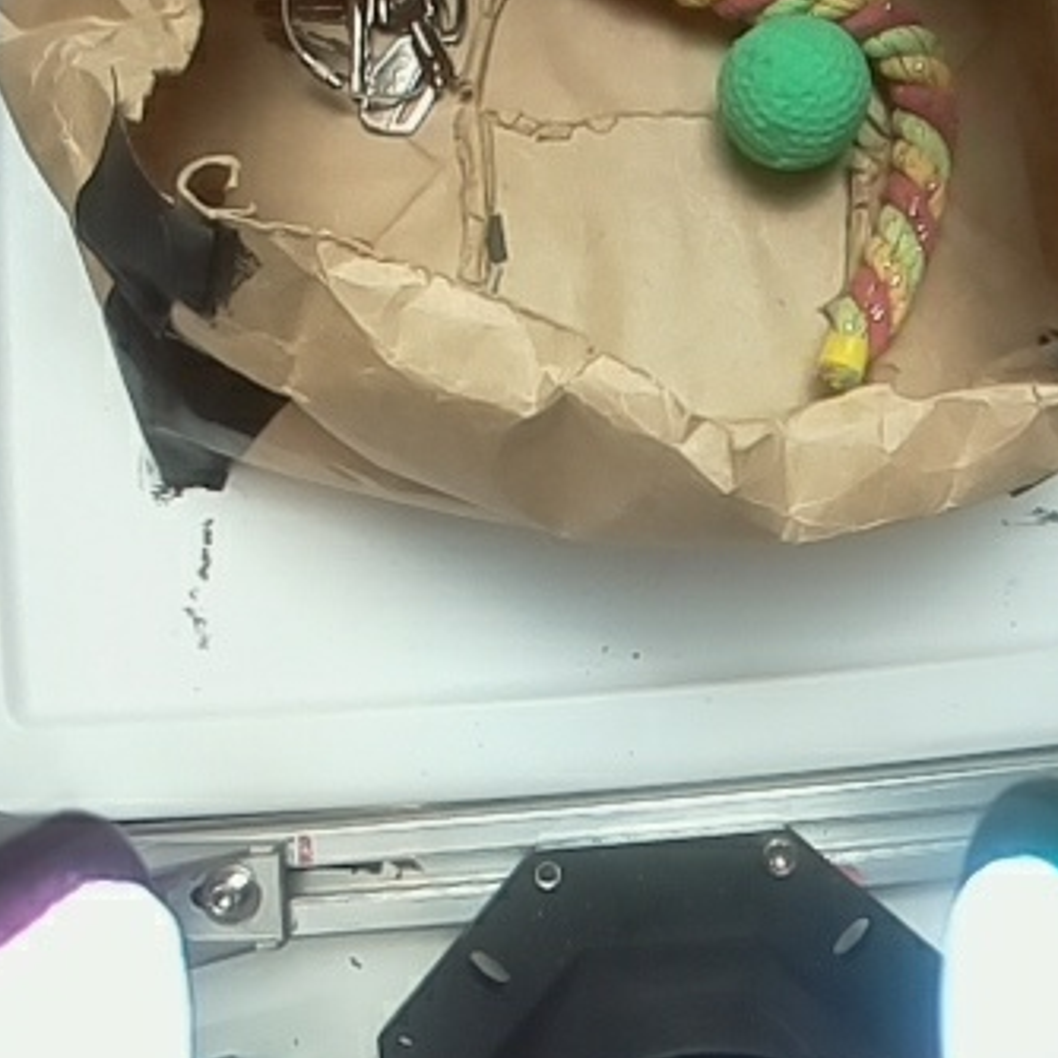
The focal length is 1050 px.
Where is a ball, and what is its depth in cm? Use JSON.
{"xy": [793, 93], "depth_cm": 28.9}
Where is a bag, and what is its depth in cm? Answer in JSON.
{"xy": [524, 369], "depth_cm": 20.2}
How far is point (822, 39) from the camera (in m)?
0.288
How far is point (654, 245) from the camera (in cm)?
31.6
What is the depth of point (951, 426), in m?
0.212
